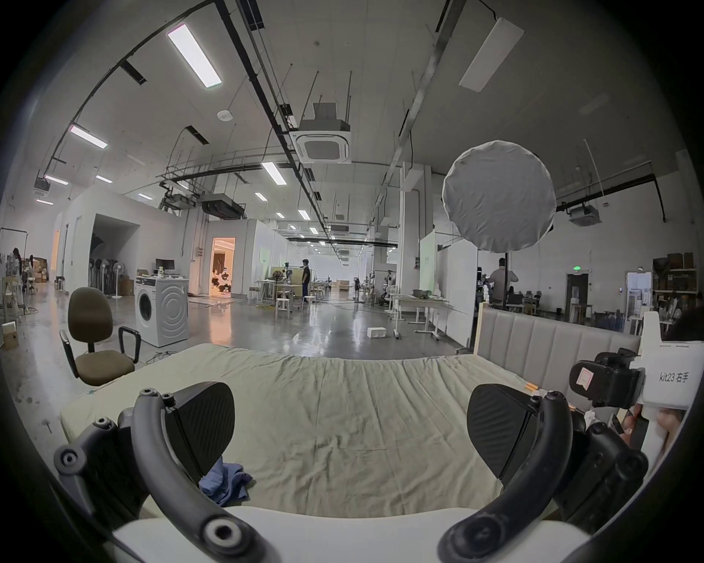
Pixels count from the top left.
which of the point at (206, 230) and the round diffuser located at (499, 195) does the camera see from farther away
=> The point at (206, 230).
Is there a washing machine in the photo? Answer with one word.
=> Yes
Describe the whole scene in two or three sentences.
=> A gripper's two dark jaws reach over a bed covered with a wrinkled pale green sheet, with a bunched blue cloth near the left jaw. Beyond it is a large indoor hall with a shiny grey floor, an office chair, a white front-loading machine, tables and a few people. Long lights, pipes and air conditioning units hang from the high ceiling.
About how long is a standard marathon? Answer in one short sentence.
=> A standard marathon is about 42 kilometres long.
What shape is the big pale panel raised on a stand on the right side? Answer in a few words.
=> Round, like a disc.
